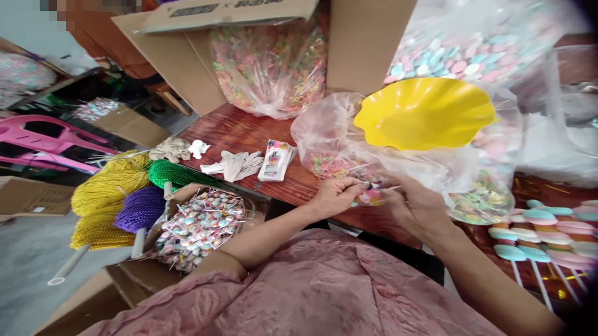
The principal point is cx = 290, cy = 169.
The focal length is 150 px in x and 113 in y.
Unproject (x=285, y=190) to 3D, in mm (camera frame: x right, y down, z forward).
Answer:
(-14, 72, 386)

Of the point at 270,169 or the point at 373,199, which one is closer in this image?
the point at 373,199

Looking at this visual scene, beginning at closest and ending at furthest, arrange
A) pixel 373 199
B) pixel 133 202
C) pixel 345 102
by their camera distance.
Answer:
pixel 373 199, pixel 345 102, pixel 133 202

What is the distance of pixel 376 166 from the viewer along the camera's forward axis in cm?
37.0

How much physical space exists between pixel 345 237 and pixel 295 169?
246mm

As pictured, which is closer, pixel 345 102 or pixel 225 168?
pixel 345 102

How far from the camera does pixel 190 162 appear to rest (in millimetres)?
490

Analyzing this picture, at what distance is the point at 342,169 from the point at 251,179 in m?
0.254

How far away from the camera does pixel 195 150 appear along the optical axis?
0.478m

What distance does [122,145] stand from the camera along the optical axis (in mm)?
1709

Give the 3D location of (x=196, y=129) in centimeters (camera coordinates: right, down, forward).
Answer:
(-36.7, -20.8, 57.1)

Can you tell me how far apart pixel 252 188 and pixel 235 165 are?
0.311 feet

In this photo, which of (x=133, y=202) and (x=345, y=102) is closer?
(x=345, y=102)

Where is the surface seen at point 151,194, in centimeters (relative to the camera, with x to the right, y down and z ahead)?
(-75.9, 17.8, 80.0)

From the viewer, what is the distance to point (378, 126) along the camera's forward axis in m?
0.439

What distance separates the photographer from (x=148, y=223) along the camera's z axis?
659 millimetres

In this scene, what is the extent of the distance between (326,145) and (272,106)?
11.32 inches

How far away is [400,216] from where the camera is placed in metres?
0.213

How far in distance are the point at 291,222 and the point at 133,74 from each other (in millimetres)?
1970

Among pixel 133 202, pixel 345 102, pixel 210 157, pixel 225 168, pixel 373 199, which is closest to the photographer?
pixel 373 199

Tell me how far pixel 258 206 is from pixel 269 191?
1.167ft

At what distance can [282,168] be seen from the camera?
1.271 ft

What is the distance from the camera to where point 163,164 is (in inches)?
31.83
